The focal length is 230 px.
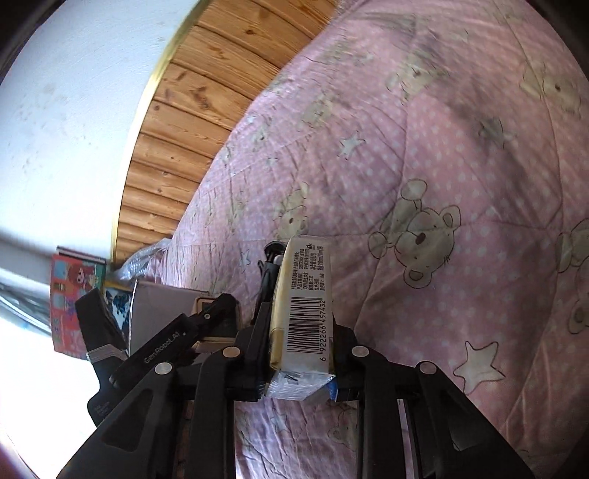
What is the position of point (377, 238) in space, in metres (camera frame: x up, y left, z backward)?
(0.007, -0.055, -0.142)

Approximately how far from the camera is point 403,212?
0.13 metres

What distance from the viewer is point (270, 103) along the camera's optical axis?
33.0cm

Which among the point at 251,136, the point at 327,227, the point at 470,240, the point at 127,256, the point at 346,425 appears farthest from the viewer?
the point at 127,256

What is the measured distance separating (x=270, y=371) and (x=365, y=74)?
26.1 cm

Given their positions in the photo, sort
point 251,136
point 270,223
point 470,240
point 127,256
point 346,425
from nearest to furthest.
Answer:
point 470,240
point 346,425
point 270,223
point 251,136
point 127,256

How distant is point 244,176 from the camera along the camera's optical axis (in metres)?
0.33

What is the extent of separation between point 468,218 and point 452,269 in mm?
28

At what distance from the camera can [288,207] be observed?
0.23 metres

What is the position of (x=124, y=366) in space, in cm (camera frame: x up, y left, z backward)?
(-7.7, 11.2, -10.3)

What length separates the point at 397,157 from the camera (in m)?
0.14

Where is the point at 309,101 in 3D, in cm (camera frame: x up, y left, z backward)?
(19.0, -1.9, -24.5)

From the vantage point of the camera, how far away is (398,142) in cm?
13.8

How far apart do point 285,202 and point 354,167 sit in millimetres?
87

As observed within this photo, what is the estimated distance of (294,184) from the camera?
227 millimetres

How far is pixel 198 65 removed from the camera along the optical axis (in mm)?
297

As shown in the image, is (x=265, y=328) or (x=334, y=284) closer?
(x=265, y=328)

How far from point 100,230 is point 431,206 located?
0.92 m

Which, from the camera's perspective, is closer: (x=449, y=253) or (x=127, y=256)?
(x=449, y=253)

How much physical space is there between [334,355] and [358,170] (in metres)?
0.14

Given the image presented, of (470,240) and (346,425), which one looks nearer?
(470,240)

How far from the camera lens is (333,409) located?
133 millimetres
